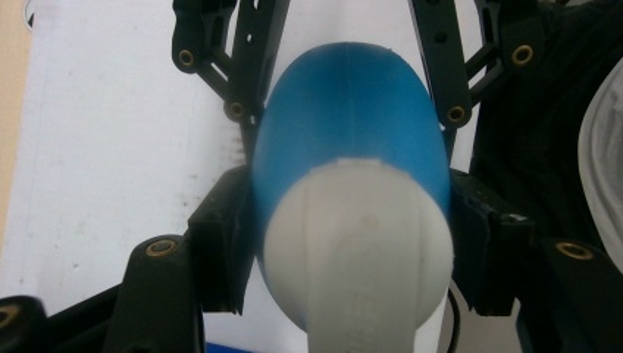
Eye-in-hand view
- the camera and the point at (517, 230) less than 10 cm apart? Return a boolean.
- true
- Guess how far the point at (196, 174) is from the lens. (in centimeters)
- It's 34.9 cm away.
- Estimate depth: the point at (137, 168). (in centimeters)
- Approximately 35.4 cm.
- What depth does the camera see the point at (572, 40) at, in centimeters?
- 40.6 cm or so.
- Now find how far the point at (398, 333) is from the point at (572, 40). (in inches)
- It comes to 20.2 in.
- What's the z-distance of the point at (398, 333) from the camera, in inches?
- Depth: 2.4 in.
